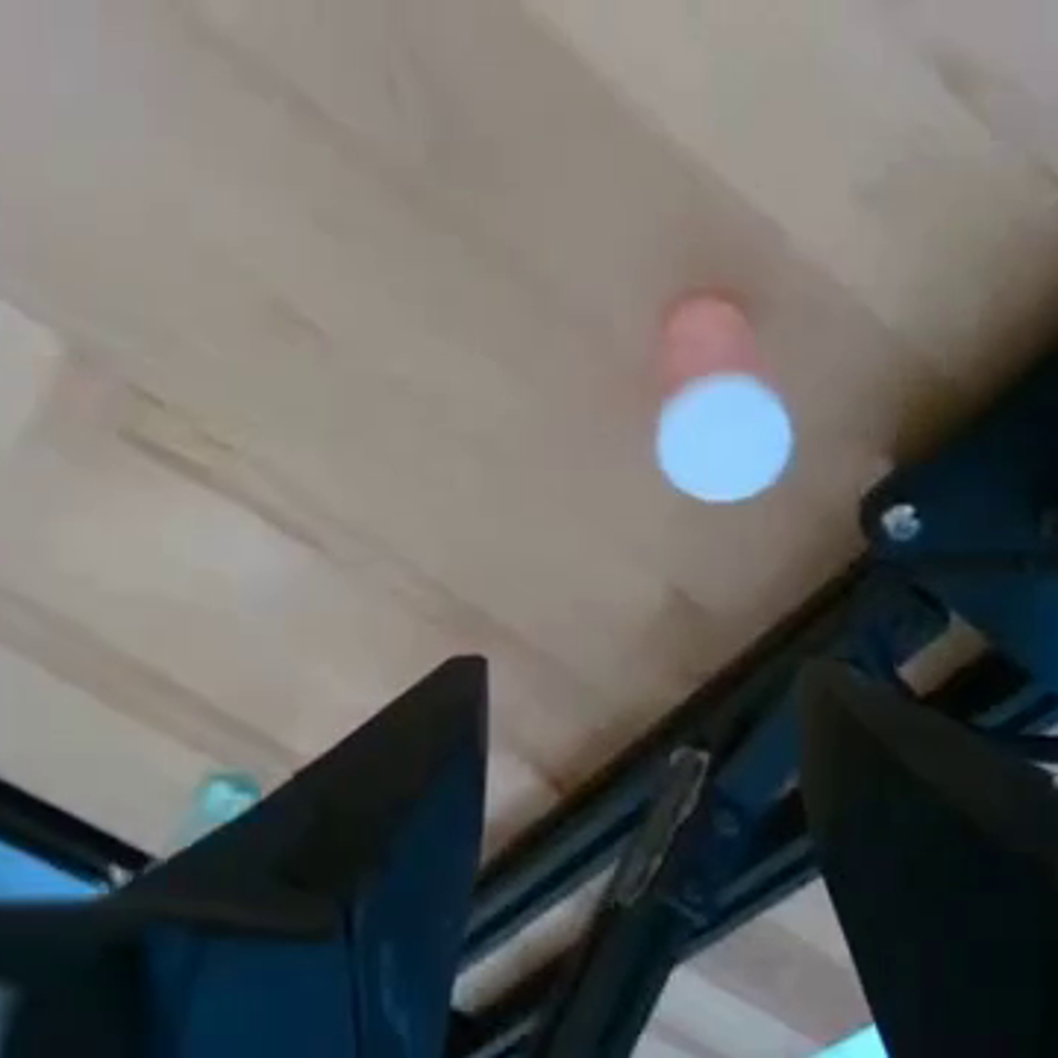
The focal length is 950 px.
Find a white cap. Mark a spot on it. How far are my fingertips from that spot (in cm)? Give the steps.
Where the fingertips would meet: at (656, 686), depth ≈ 10.9 cm
White cap: at (727, 439), depth ≈ 18.6 cm
Ahead = object depth − fingertip depth = 18.6 − 10.9 = 7.7 cm
Right of the fingertips ≈ 2.1 cm
Down from the fingertips ≈ -3.5 cm
Distance = √(ahead² + right² + down²) = √(7.7² + 2.1² + (-3.5)²) = 8.7 cm
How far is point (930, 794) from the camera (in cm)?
7.8
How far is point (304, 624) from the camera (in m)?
0.303
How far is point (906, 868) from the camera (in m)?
0.083
